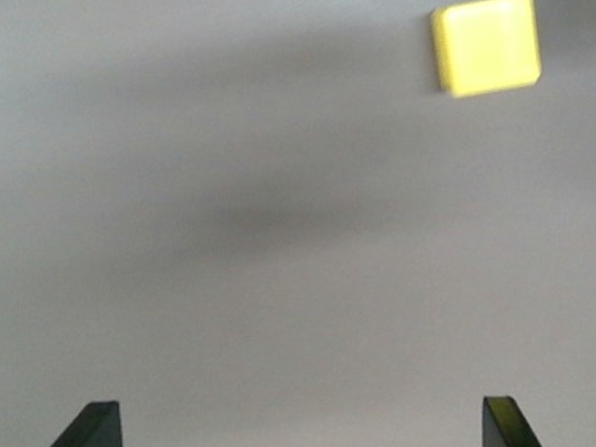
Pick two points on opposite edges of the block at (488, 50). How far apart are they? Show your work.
Real span ≈ 5.2 cm
Edge pixels: (480, 1), (495, 91)
Span in the image = √((495 - 480)² + (91 - 1)²) = 91 px
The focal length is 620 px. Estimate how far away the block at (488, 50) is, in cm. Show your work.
Distance = focal length · real span / span in the image = 620 · 5.2 / 91 = 35.4 cm
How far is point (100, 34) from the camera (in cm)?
39.8
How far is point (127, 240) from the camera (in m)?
0.436
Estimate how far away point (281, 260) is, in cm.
43.7
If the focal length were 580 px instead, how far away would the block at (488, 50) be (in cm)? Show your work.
Distance = focal length · real span / span in the image = 580 · 5.2 / 91 = 33.1 cm
